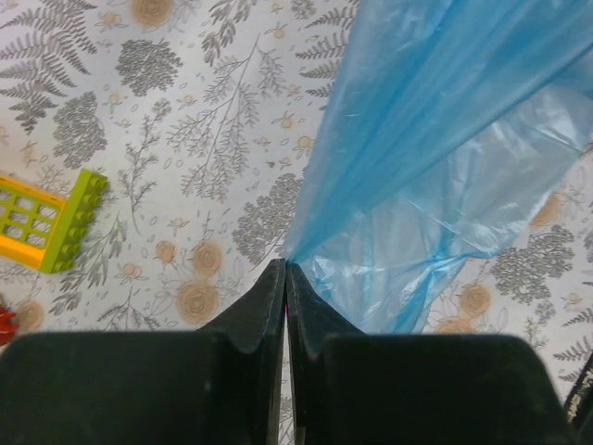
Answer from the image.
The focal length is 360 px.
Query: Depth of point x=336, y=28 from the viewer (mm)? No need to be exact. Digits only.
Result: 346
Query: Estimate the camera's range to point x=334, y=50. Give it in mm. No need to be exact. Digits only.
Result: 345
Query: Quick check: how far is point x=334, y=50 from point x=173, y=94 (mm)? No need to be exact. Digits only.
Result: 160
